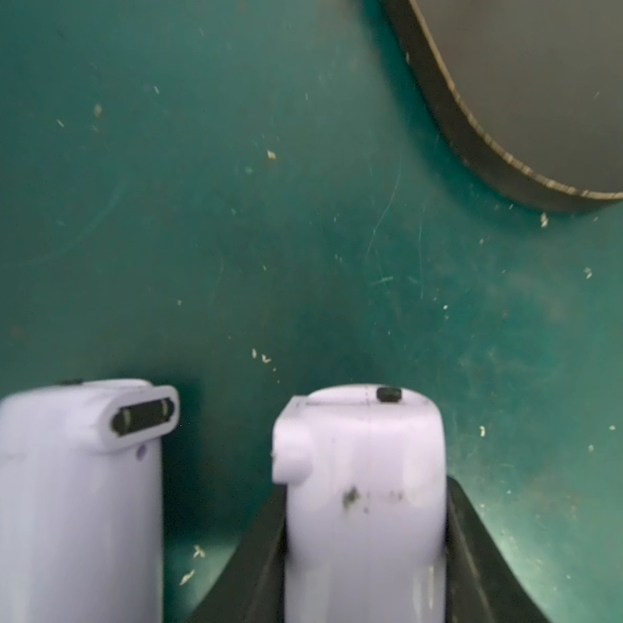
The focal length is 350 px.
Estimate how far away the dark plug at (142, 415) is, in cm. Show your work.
True size ≈ 1.6 cm
Edges: (111, 424), (174, 407)
Size in the image = sqrt((174 - 111)^2 + (424 - 407)^2) = 65 px
Depth = focal length * true size / size in the image = 350 * 1.6 / 65 = 8.6 cm
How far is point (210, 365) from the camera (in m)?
0.115
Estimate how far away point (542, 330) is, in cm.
13.2
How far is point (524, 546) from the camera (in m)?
0.124
